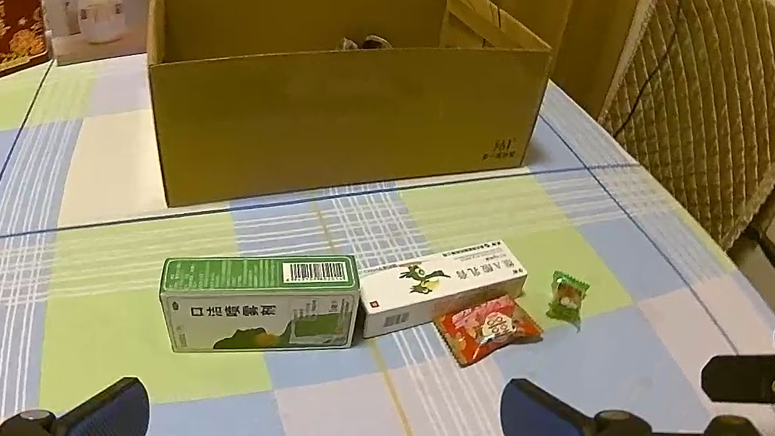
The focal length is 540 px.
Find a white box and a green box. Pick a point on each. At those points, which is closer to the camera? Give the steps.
White box: at (442, 293), depth ≈ 35.4 cm
Green box: at (261, 305), depth ≈ 31.2 cm
Compare the depths: 31.2 < 35.4
Closer to the camera: green box
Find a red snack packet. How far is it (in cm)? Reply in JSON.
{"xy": [489, 330], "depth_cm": 34.7}
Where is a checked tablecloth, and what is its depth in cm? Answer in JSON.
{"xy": [1, 228], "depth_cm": 40.2}
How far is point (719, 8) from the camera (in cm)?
70.9
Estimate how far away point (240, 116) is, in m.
0.39
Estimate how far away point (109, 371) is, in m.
0.32
